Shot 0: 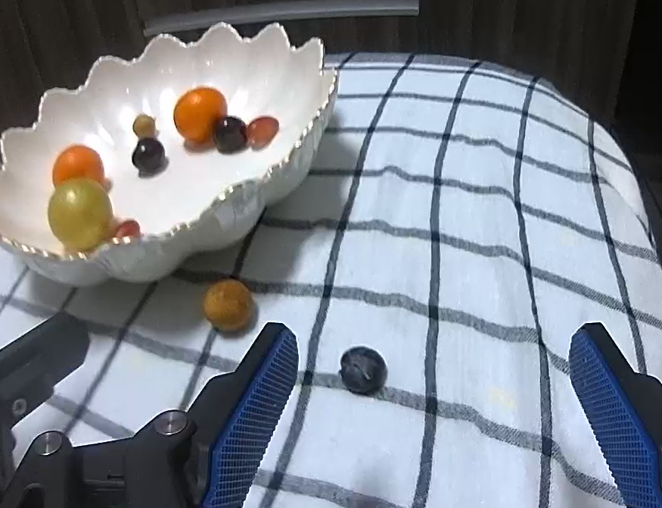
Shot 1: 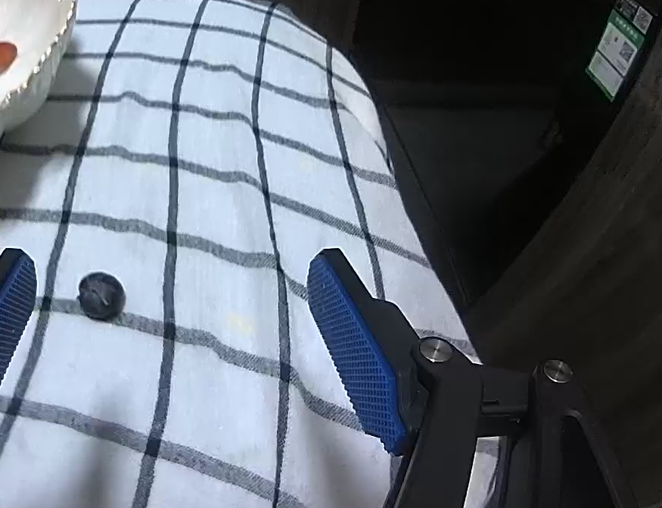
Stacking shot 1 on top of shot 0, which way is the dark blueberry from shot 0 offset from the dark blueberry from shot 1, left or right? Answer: Right.
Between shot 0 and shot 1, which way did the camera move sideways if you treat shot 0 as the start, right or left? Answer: Right.
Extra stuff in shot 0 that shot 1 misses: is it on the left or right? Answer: Left.
